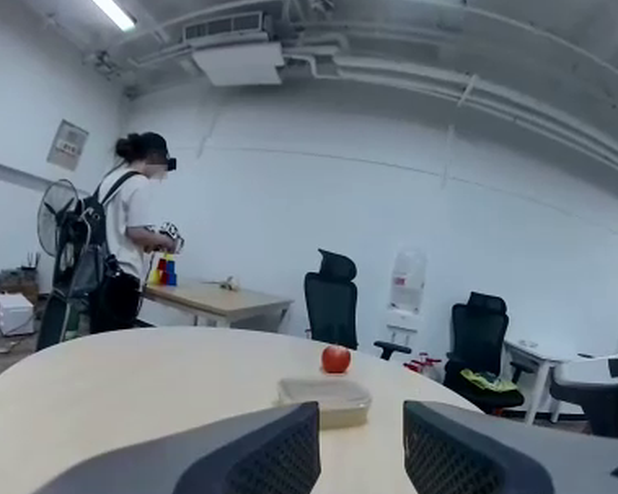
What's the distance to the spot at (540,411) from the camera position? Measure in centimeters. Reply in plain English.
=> The z-distance from the camera to the spot at (540,411) is 139.7 cm.
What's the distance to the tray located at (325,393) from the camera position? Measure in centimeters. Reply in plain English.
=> The z-distance from the camera to the tray located at (325,393) is 41.3 cm.
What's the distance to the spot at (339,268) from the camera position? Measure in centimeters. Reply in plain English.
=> The z-distance from the camera to the spot at (339,268) is 154.7 cm.
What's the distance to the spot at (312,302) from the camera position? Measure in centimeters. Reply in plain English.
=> The z-distance from the camera to the spot at (312,302) is 129.2 cm.
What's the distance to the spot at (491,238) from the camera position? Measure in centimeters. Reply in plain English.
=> The z-distance from the camera to the spot at (491,238) is 190.0 cm.
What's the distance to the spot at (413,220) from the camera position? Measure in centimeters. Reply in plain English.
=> The z-distance from the camera to the spot at (413,220) is 212.7 cm.
